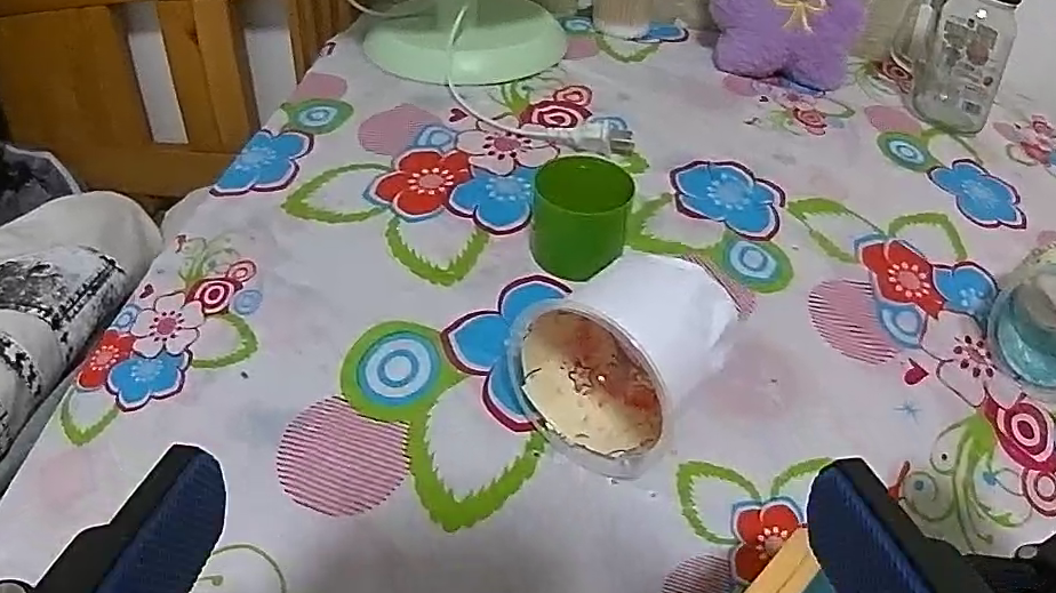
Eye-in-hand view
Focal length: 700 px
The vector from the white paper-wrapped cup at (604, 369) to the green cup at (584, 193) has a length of 4.2 inches.
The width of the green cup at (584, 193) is 1.9 inches.
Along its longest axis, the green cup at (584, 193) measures 2.7 inches.
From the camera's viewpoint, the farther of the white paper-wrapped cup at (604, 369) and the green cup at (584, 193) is the green cup.
